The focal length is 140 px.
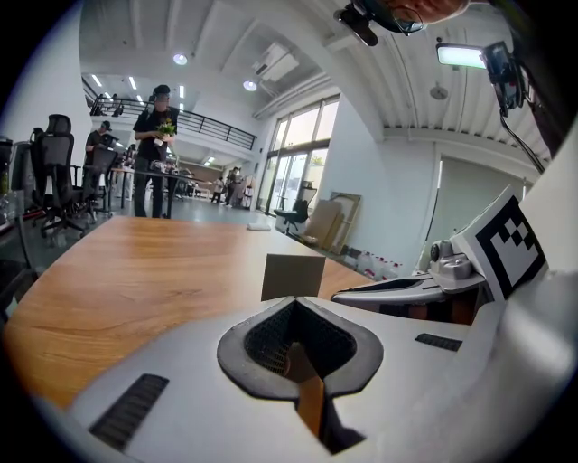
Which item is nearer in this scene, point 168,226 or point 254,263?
point 254,263

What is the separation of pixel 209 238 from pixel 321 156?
12.097 feet

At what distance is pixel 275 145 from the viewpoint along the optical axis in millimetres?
4869

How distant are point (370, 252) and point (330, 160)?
2.18m

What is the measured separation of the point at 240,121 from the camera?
472.9 centimetres

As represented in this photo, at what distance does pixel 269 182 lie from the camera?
193.72 inches

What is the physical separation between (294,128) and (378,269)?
502.6 cm

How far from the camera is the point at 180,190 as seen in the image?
3821 mm

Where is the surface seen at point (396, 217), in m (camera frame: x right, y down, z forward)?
(1.737, -0.225, 1.937)

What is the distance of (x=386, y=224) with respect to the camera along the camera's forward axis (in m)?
2.05

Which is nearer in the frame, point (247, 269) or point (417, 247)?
point (247, 269)

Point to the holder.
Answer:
(293, 277)

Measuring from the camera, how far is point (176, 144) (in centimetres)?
414.3

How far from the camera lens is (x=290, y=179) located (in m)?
4.22

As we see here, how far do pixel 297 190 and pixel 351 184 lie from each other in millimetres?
1777

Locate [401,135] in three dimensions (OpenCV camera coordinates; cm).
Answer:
(189.8, -166.7, 169.7)

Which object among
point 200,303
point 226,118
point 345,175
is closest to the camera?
point 200,303

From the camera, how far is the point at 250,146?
17.583 feet
